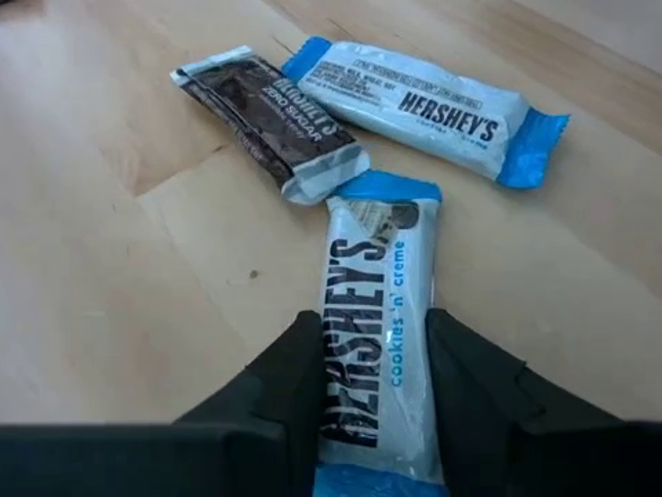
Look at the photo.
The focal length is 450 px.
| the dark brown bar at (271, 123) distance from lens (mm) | 137 |
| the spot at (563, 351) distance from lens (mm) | 109 |
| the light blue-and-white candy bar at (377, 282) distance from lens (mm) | 110 |
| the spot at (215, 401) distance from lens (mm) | 64 |
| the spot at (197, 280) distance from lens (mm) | 123 |
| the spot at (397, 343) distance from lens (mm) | 101 |
